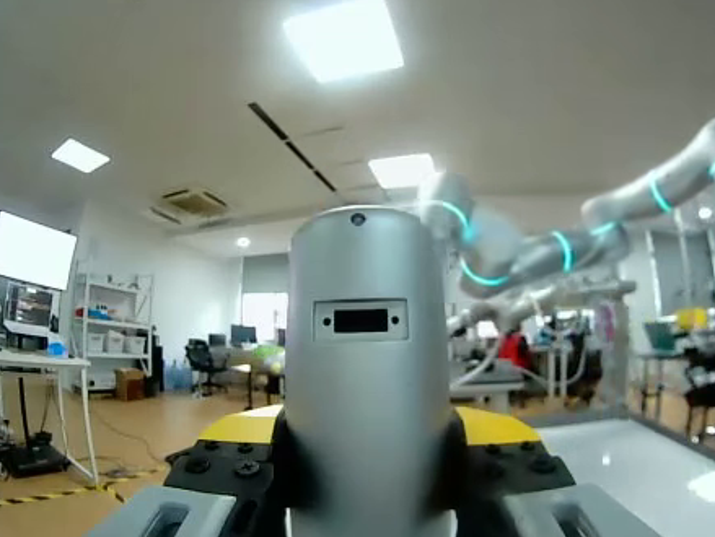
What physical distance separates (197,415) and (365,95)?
11.914 ft

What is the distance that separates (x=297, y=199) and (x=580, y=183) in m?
3.43

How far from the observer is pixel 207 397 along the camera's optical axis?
435.1cm

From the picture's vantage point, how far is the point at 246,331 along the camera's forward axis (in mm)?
5754

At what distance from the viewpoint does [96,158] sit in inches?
108.13

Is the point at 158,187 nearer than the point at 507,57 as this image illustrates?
No

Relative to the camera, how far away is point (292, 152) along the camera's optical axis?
3.09 m

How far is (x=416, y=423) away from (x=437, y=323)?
1.14 inches

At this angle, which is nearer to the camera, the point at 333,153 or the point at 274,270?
the point at 333,153

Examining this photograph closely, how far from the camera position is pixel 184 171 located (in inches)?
129.82

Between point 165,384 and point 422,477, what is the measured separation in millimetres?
5588

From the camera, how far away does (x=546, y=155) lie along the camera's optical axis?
9.541ft

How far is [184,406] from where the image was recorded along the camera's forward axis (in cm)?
369.2

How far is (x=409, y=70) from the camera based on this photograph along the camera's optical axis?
2052 mm

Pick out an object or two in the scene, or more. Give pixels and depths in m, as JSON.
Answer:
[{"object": "probe", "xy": [364, 381], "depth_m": 0.083}]

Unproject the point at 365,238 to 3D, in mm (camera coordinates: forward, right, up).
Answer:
(92, 2, 8)

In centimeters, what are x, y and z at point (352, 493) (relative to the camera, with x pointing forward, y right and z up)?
(7.5, -0.2, -5.8)

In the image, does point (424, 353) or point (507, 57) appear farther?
point (507, 57)
